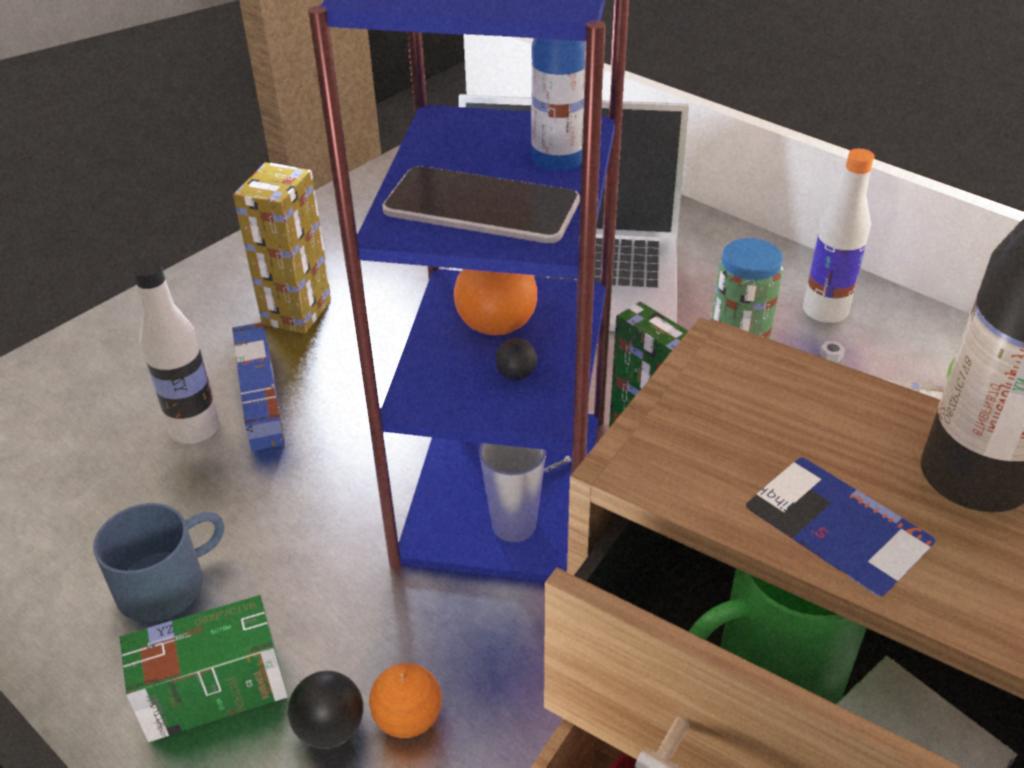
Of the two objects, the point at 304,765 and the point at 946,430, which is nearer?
the point at 946,430

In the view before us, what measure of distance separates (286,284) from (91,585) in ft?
1.456

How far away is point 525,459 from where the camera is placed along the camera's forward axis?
3.593 ft

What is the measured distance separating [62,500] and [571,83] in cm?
73.4

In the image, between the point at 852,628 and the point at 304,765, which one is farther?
the point at 304,765

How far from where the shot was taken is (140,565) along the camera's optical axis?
1.105m

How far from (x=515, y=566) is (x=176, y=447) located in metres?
0.439

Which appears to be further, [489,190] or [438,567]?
[438,567]

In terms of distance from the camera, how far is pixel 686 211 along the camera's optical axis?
5.244ft

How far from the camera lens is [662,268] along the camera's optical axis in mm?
1470

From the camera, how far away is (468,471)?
118.8 centimetres

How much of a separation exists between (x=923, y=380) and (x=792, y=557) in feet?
2.759

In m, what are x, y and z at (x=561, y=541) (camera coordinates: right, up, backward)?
(0.052, -0.165, -1.111)

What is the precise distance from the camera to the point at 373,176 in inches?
66.45

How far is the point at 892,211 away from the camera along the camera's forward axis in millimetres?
1405

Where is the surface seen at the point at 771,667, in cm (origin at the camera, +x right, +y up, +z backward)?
(14.6, -15.9, -59.5)

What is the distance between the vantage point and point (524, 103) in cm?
145.6
